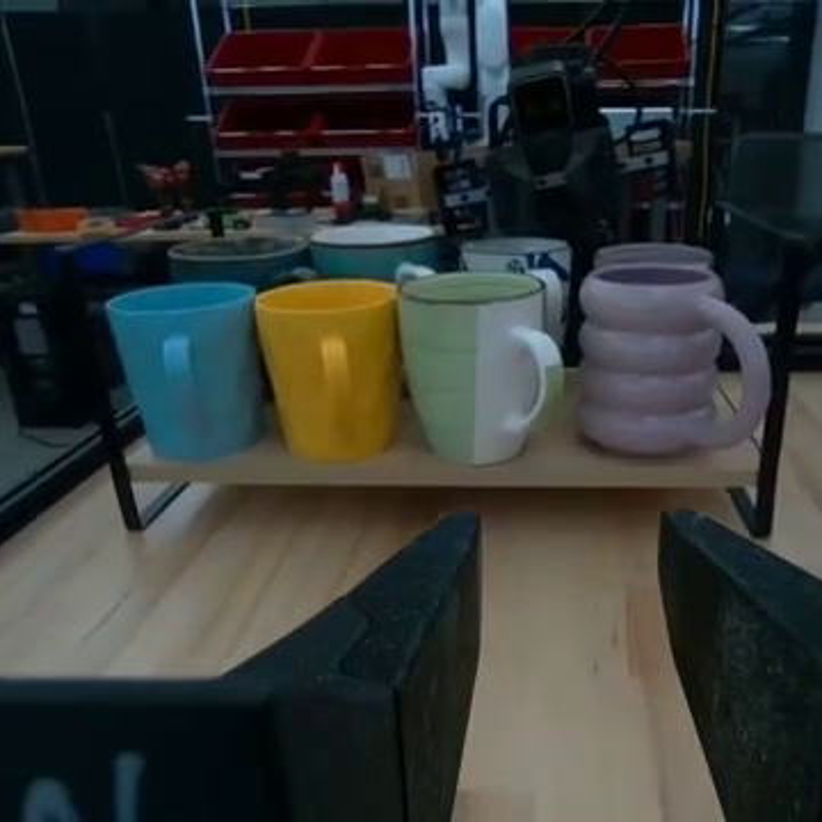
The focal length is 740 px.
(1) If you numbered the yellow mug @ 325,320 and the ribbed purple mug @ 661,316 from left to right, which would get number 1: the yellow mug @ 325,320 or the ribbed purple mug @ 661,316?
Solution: the yellow mug
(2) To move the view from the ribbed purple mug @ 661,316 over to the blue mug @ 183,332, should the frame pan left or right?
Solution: left
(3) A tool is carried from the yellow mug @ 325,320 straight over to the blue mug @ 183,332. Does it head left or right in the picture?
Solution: left
